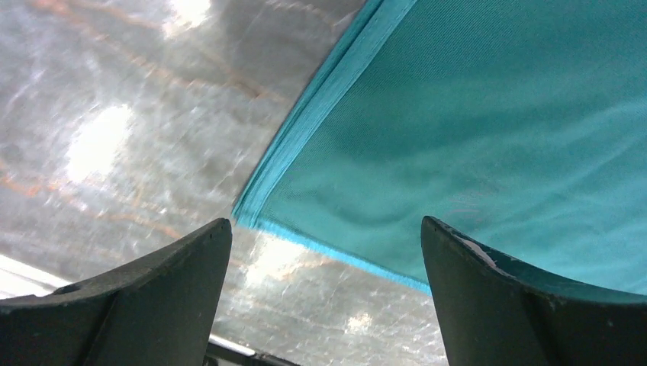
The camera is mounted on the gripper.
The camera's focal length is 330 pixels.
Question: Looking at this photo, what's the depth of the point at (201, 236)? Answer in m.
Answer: 0.118

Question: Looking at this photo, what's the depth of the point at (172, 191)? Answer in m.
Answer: 0.160

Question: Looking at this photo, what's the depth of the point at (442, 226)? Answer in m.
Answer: 0.128

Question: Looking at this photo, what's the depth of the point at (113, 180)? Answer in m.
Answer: 0.155

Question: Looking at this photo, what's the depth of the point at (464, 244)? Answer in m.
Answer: 0.107

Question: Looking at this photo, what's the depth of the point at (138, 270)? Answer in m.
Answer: 0.089

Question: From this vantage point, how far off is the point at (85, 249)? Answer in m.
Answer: 0.192

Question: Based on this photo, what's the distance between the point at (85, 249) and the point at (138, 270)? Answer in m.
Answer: 0.139

